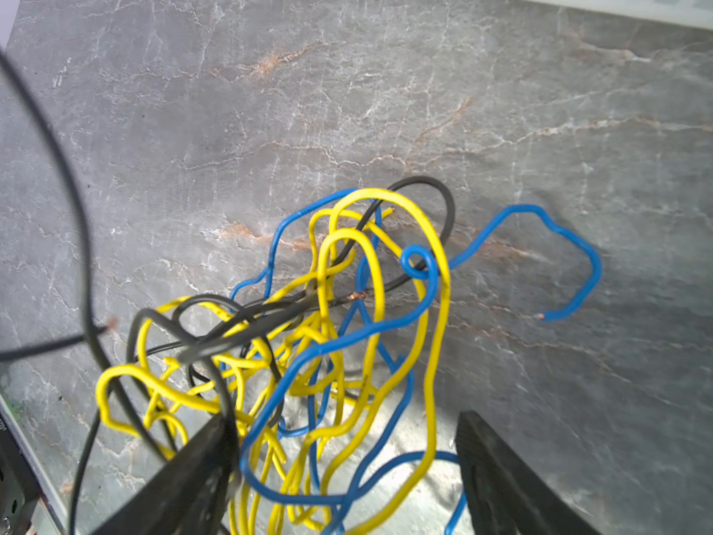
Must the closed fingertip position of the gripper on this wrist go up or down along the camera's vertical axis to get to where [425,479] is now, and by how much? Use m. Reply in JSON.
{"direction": "down", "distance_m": 0.039}

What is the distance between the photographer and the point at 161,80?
0.22m

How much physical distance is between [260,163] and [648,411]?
206 millimetres

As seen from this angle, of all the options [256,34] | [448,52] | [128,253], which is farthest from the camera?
[128,253]

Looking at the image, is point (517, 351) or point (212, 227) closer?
point (517, 351)

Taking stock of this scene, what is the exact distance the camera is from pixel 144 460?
202mm

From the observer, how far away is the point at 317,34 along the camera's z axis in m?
0.17

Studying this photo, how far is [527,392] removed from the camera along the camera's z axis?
0.406 feet

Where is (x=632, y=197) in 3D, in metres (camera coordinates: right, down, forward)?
(0.102, -0.025, 0.115)

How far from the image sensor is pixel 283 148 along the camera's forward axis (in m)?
0.17

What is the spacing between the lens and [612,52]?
11.9 centimetres

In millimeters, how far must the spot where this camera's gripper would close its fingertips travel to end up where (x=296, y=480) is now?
49

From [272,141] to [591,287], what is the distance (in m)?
0.17

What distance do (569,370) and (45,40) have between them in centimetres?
52.3

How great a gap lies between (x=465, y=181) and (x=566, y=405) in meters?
0.09

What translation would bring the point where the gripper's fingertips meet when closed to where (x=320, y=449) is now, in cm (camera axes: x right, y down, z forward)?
(-1.3, 3.6, 5.4)

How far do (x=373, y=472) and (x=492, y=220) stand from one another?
0.12m

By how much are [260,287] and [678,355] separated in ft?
0.59

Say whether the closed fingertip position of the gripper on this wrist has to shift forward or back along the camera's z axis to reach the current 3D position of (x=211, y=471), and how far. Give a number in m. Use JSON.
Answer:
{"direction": "back", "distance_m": 0.027}

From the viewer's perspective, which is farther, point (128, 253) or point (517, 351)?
point (128, 253)

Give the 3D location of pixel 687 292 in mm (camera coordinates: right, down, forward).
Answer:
(114, 8, 108)

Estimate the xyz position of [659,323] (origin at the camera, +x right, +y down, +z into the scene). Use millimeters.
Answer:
(106, 18, 111)

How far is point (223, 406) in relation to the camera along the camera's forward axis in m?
0.08

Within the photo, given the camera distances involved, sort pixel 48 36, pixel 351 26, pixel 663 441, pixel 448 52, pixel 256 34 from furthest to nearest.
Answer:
1. pixel 48 36
2. pixel 256 34
3. pixel 351 26
4. pixel 448 52
5. pixel 663 441

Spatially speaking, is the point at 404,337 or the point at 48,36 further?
the point at 48,36

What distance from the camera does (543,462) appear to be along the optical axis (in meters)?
0.12

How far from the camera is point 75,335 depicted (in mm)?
241
